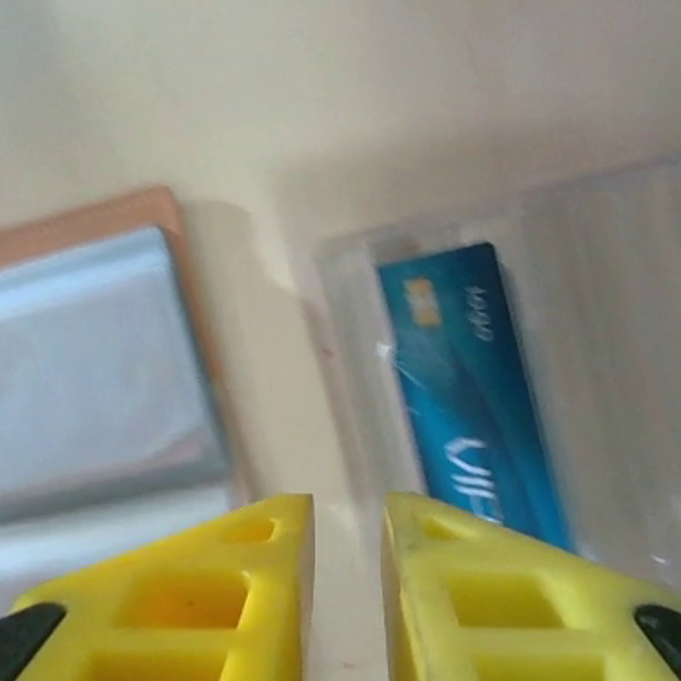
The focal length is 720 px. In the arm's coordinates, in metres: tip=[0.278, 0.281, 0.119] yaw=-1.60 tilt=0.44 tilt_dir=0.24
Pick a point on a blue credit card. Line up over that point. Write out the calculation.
Blue credit card: at (470, 401)
Where the gripper would land: (388, 395)
Error right in the image ≈ 0.019 m
Error up in the image ≈ 0.003 m
Image right, in the arm's axes = (cos(yaw), sin(yaw)) = (cos(-1.60), sin(-1.60)) = (-0.029, -1.000)
Image up, in the arm's axes = (-sin(yaw), cos(yaw)) = (1.000, -0.029)
Move = error right · image right + error up · image up = 0.019 · (-0.029, -1.000) + 0.003 · (1.000, -0.029) = (0.002, -0.019) m
New position = tip + move = (0.278, 0.281) + (0.002, -0.019) = (0.280, 0.262) m
Distance to move = √(0.002² + (-0.019)²) = 0.019 m
Already lined up (within 0.02 m)? 0.019 < 0.02, so yes
